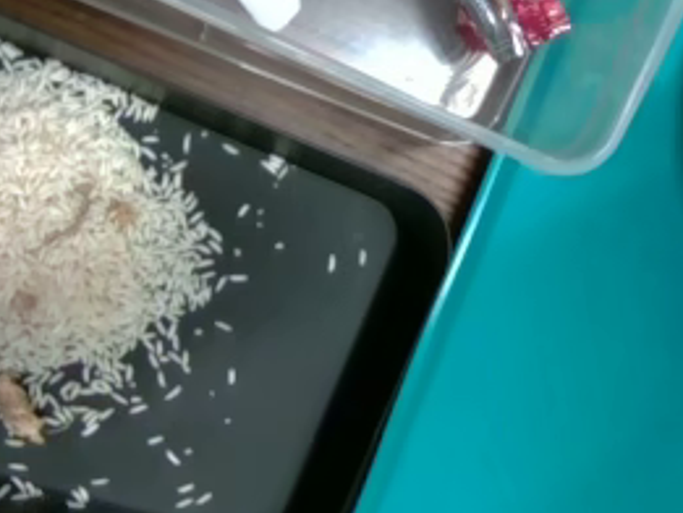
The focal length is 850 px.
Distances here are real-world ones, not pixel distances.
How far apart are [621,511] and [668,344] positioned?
8.4 cm

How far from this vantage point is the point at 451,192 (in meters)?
0.351

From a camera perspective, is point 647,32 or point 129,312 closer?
point 647,32

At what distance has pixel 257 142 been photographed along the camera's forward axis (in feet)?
1.086

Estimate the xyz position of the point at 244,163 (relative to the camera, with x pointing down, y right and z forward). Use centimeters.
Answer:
(-3.5, -3.5, 33.2)

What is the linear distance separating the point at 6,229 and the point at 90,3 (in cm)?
8.3

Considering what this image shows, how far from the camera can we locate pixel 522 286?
1.186 ft

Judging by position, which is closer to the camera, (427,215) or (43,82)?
(43,82)

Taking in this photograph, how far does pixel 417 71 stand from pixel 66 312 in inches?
6.22

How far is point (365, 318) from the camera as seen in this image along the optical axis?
351 mm

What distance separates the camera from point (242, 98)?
1.080 ft

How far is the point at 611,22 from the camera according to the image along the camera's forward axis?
29.4cm

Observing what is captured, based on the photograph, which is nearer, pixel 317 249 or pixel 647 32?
pixel 647 32

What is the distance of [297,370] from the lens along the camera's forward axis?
34.9cm

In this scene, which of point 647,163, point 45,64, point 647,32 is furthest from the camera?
point 647,163

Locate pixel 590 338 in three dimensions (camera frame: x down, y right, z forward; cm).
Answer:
(3.7, 11.2, 37.2)

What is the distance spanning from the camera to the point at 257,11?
0.310m

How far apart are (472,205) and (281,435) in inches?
4.80

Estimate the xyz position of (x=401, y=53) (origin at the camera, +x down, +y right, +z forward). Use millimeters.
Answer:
(-80, 25, 334)

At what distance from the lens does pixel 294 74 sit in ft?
1.080

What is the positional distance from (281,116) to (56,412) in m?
0.137

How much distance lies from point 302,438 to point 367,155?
0.386 ft

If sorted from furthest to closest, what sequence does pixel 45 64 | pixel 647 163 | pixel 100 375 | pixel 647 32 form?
pixel 647 163
pixel 100 375
pixel 45 64
pixel 647 32
